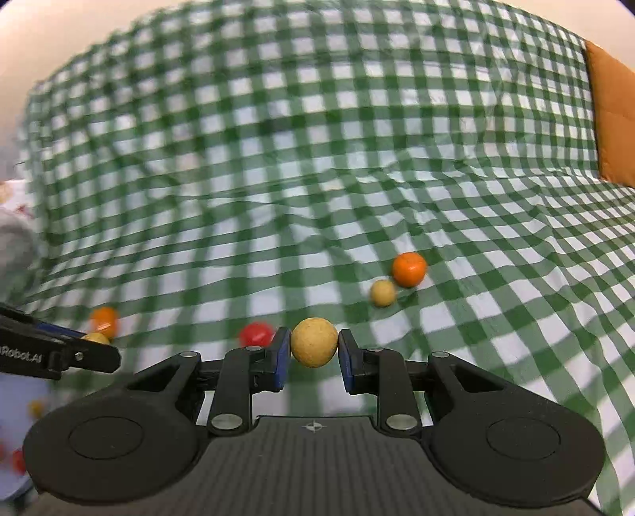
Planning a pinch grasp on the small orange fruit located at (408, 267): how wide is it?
I'd say 3.6 centimetres.

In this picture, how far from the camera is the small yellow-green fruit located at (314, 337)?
About 13.2 centimetres from the camera.

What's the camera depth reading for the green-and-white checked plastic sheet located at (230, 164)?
Looks like 49.3 centimetres.

